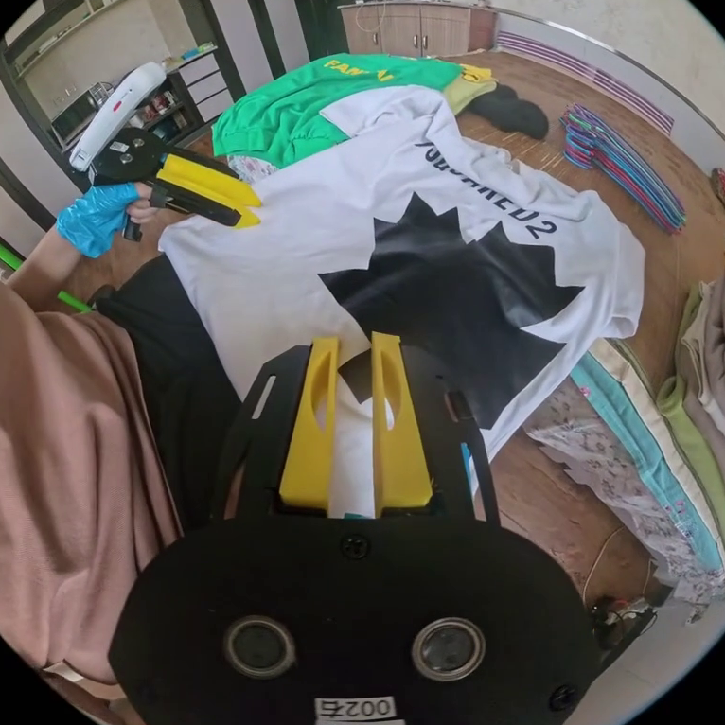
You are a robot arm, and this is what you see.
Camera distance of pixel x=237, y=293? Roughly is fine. 0.28 m
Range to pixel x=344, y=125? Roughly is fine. 0.39 m
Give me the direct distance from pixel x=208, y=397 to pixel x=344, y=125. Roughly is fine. 0.54 m
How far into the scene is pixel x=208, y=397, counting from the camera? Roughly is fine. 0.24 m
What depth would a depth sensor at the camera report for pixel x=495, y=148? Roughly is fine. 0.37 m
